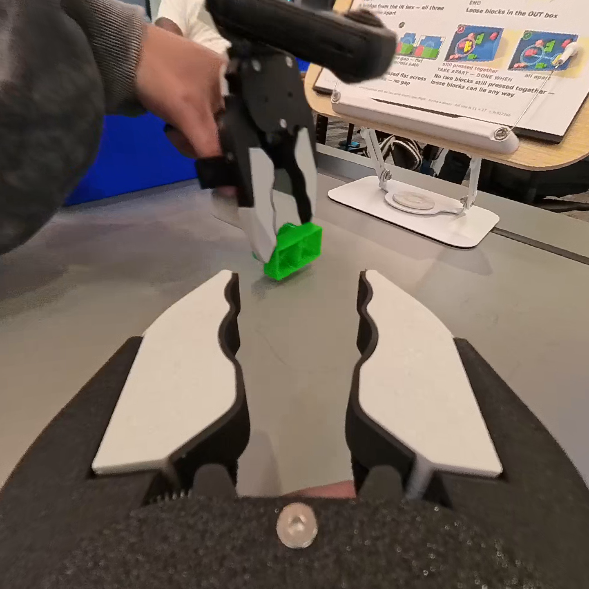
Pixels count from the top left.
Which of the spot at column 51, row 266 and the spot at column 376, row 177 is at the greater distance from the camera?
The spot at column 376, row 177
Is the spot at column 377, row 248 nearer the camera than the spot at column 176, row 172 is?
Yes
Compared with the spot at column 508, row 373, is the spot at column 500, row 32 closer to the camera?
No
Guess how far the spot at column 369, row 490 is from the lens. (Unit: centimeters)
5.6 cm
